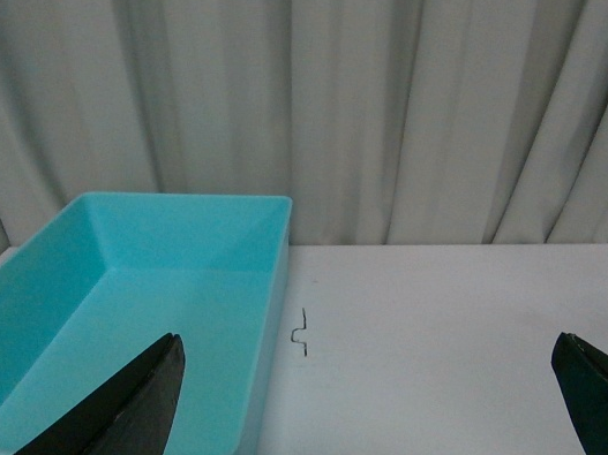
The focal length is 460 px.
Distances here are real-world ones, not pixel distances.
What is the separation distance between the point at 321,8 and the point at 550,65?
0.250 metres

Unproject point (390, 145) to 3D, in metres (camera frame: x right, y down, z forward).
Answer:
(0.098, -0.093, 0.521)

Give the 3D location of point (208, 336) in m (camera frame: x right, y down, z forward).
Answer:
(-0.095, 0.109, 0.459)

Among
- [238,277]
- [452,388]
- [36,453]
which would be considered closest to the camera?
[36,453]

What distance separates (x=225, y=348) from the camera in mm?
444

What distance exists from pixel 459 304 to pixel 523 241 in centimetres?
17.1

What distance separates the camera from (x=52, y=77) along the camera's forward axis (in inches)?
19.23

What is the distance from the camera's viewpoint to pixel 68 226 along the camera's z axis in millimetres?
485

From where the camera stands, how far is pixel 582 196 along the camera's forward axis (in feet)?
1.813

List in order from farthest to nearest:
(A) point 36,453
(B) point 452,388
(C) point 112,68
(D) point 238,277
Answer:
1. (D) point 238,277
2. (C) point 112,68
3. (B) point 452,388
4. (A) point 36,453

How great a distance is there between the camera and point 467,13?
0.437 meters

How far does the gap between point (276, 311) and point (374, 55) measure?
271 millimetres

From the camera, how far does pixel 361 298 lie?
20.22 inches

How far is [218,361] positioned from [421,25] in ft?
1.231

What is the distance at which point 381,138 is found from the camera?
511 millimetres

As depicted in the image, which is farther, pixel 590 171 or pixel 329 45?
pixel 590 171

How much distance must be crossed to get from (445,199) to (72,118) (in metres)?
0.436

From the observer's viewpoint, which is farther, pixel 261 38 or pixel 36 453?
pixel 261 38

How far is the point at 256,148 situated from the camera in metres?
0.524

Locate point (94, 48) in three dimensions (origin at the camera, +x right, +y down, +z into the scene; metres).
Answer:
(-0.205, -0.175, 0.460)

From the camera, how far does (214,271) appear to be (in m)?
0.556

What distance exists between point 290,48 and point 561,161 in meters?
0.339

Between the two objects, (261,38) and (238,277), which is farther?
(238,277)
